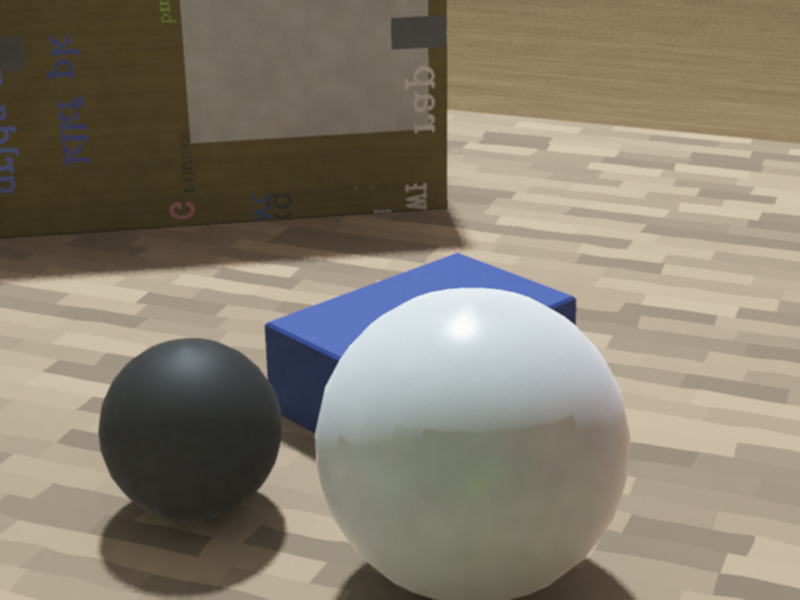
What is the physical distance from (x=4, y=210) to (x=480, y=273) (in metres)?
0.191

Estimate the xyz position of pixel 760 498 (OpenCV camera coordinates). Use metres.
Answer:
(0.087, 0.048, 0.362)

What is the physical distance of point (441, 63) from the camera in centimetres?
52.7

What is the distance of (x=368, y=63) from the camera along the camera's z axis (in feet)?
1.718

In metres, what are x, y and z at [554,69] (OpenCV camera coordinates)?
(0.372, -0.556, 3.626)

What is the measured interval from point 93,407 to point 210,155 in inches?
5.62

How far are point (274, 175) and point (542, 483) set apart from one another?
0.267 meters

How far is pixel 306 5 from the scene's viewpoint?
51.2 cm

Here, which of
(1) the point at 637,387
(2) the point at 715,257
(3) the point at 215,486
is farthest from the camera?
(2) the point at 715,257

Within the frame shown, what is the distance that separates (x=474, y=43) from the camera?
387.2 cm

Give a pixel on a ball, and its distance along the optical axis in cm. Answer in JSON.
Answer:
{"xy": [190, 429], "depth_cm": 33.3}

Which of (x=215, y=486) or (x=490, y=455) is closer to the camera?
(x=490, y=455)

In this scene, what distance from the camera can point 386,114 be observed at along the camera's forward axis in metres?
0.532

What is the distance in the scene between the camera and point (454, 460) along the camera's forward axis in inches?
11.32

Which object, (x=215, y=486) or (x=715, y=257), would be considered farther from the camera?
(x=715, y=257)

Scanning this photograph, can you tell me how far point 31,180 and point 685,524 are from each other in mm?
275

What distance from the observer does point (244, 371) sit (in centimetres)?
34.5

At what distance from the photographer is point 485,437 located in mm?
287
